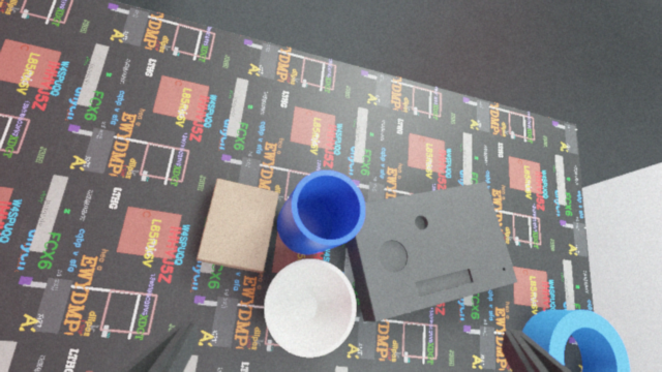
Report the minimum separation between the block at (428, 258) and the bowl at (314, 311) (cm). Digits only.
1.8
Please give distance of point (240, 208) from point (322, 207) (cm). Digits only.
9.3
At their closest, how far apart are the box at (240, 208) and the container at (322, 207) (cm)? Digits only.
0.5
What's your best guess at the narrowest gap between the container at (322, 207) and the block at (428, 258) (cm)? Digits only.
0.6
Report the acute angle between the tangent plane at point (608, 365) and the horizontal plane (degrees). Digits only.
90
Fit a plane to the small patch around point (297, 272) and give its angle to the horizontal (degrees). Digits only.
53
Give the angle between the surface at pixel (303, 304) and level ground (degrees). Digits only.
0
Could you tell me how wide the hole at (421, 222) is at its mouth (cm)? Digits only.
1.7
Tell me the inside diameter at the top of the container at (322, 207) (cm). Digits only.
6.1
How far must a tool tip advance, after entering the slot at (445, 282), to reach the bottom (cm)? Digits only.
0.5
